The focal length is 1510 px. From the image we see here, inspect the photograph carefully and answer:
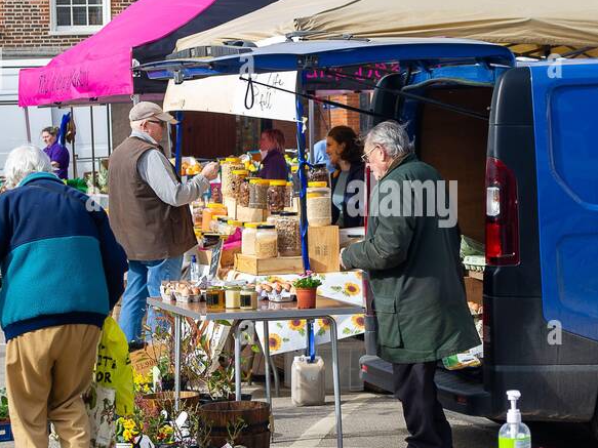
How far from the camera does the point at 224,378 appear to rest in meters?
9.29

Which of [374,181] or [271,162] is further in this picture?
[271,162]

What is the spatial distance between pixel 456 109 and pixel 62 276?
2984mm

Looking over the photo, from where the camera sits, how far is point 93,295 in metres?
7.59

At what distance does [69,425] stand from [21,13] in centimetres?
2849

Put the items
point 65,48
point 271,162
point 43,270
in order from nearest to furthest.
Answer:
point 43,270 → point 271,162 → point 65,48

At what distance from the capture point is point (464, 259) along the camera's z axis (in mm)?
9503

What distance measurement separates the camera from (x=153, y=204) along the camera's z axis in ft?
37.4

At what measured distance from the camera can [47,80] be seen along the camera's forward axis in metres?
17.7

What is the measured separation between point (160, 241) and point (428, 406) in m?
3.84

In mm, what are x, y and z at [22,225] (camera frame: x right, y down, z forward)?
(-1367, 6, 7565)

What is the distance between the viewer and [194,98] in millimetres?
14135

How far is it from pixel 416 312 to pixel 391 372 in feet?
2.68

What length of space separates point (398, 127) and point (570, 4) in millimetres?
3892

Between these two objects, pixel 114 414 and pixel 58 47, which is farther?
pixel 58 47

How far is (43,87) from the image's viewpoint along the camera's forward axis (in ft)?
58.5

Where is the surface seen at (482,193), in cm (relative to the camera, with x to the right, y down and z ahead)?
(123, -21, 1005)

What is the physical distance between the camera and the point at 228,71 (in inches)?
447

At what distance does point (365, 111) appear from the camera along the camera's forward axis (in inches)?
402

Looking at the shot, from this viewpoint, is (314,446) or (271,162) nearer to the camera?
(314,446)

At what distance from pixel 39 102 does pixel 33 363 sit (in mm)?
11113

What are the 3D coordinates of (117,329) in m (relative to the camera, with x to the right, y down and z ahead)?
(-0.96, 0.56, 8.06)

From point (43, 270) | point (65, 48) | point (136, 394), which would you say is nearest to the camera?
point (43, 270)
